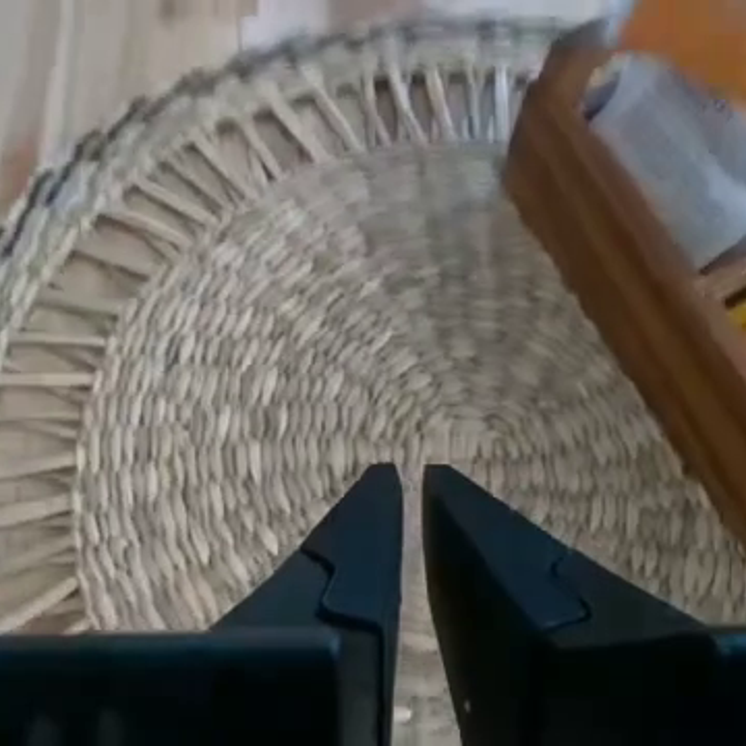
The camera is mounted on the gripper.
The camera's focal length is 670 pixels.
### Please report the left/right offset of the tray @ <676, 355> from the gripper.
8.4 cm right

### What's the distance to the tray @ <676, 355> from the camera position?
19.5 cm

